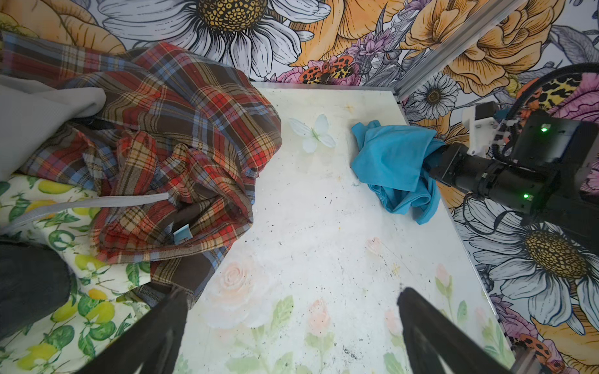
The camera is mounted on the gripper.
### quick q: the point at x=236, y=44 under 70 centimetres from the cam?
Yes.

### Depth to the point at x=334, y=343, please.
36.1 centimetres.

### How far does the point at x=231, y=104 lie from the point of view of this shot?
34.7 centimetres.

